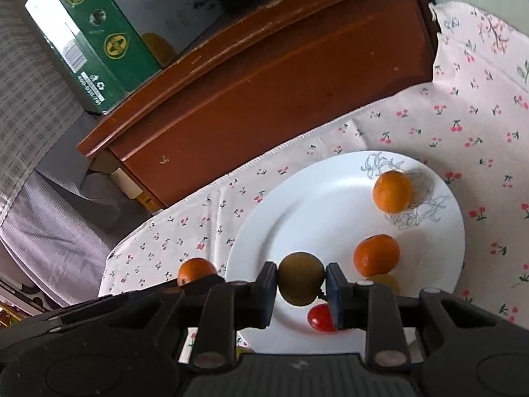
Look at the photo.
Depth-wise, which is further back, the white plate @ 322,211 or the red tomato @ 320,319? The white plate, by depth.
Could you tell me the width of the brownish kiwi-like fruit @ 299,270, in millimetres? It measures about 21 millimetres.
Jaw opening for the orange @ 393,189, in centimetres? About 3 centimetres.
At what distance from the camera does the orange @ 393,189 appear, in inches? The camera is 9 inches from the orange @ 393,189.
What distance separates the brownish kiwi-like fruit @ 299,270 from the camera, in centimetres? Approximately 14 centimetres.
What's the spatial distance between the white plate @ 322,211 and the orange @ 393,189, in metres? I get 0.08 metres.
